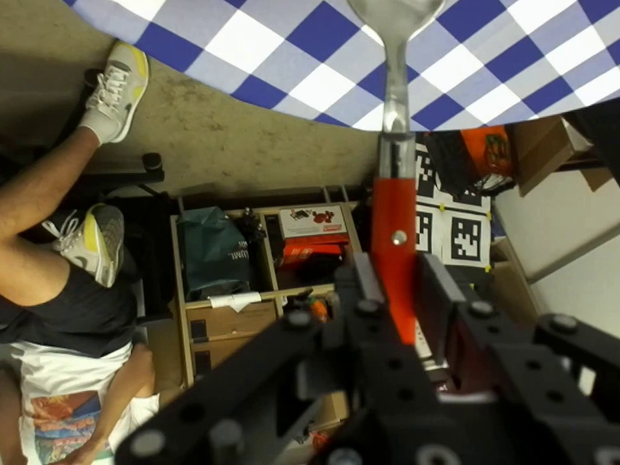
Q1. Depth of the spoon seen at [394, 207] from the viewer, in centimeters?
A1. 16.0 cm

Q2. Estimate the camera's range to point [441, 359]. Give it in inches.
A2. 5.3 in

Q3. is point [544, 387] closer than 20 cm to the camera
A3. yes

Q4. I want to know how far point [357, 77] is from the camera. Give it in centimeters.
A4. 40.6 cm

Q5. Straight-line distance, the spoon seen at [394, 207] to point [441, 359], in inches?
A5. 2.0 in

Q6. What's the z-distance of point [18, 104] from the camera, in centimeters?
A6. 127.3 cm

